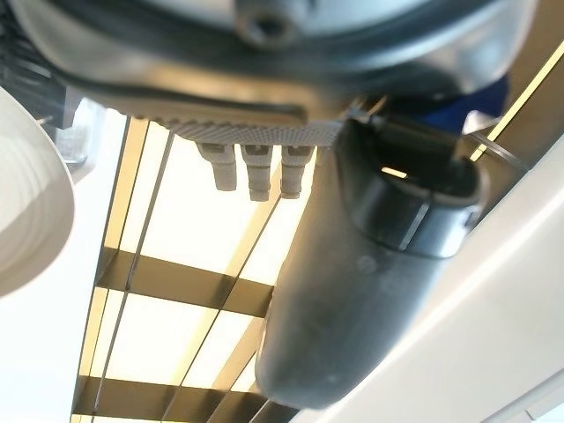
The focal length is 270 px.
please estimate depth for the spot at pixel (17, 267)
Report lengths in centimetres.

The spot at pixel (17, 267) is at a depth of 19.2 cm.

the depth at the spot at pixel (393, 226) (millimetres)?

The spot at pixel (393, 226) lies at roughly 48 mm from the camera.

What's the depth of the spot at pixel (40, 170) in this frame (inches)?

From the lens, the spot at pixel (40, 170) is about 9.1 in away.

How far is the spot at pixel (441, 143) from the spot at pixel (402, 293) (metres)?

The direct distance between the spot at pixel (441, 143) and the spot at pixel (402, 293) works out to 0.029 m.

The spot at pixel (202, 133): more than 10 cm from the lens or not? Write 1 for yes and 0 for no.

0

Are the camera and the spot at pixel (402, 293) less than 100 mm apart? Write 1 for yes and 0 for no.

1

